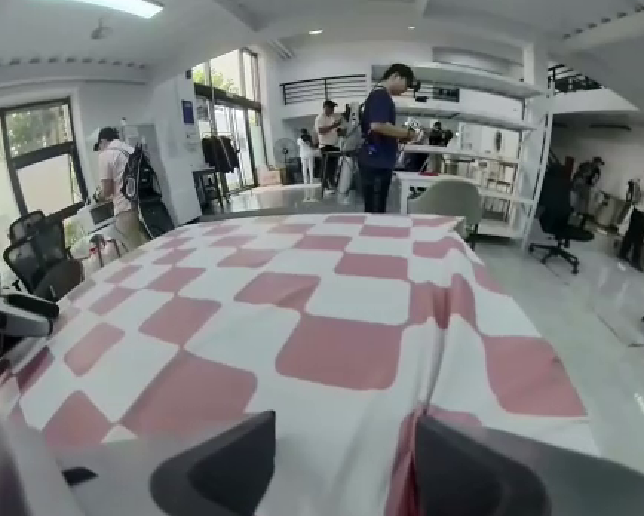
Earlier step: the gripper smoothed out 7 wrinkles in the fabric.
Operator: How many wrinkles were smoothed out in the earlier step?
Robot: The gripper smoothed out 7 wrinkles in the earlier step.
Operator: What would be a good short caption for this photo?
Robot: Gripper over a checkered tablecloth in a busy workspace
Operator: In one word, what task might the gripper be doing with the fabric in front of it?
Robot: Spreading
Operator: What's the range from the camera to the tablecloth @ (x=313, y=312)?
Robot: 0.19 m
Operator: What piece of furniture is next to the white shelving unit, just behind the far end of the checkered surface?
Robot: A chair with a rounded, pale greenish back is next to the white shelving unit.
